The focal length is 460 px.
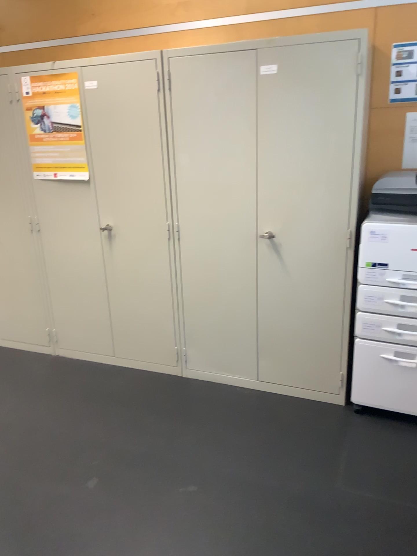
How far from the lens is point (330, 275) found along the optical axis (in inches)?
94.3

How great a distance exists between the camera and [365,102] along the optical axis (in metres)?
2.17

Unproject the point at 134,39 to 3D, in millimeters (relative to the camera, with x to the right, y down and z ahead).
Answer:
(-463, -1477, 2934)

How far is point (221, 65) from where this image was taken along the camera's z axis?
7.50ft

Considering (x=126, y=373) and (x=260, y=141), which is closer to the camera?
(x=260, y=141)

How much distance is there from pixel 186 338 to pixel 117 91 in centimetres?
149

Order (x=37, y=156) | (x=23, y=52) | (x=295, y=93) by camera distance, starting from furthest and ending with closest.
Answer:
(x=23, y=52) > (x=37, y=156) > (x=295, y=93)

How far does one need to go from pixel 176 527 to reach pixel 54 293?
5.99ft

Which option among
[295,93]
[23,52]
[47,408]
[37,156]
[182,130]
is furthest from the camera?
[23,52]

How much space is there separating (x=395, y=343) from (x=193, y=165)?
1384 millimetres

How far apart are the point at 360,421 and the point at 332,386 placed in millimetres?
236

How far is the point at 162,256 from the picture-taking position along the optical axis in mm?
2742

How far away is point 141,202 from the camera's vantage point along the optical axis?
8.81ft

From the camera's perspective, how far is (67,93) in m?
2.65

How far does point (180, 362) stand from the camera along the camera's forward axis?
2.92 metres

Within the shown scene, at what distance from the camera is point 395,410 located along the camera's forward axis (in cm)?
239

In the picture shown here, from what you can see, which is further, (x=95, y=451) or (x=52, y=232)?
(x=52, y=232)

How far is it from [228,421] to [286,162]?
4.55 feet

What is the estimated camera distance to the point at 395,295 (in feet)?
7.25

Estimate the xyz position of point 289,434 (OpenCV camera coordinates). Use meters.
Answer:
(0.41, 0.83, 2.35)

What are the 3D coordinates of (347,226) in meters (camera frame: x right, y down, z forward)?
(0.69, -0.23, 2.30)

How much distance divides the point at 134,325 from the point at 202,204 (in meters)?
0.94

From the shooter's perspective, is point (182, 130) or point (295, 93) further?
point (182, 130)
